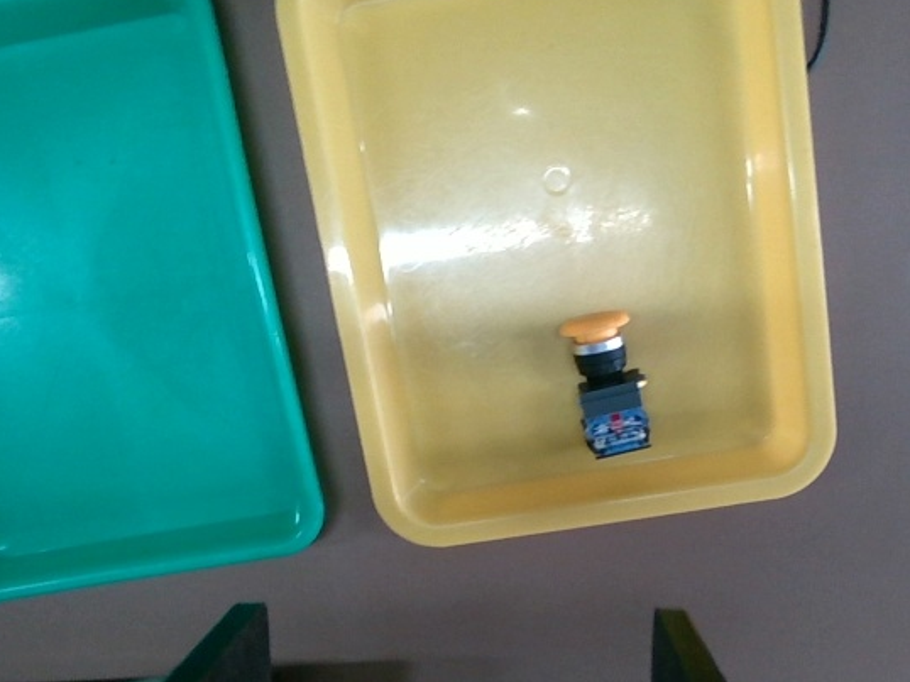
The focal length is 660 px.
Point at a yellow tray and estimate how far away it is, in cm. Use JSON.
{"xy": [760, 232], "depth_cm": 36.7}
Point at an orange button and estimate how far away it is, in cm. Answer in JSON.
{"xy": [604, 376], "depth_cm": 36.3}
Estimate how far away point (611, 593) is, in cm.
40.9
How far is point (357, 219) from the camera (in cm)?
36.7
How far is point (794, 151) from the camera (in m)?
0.338
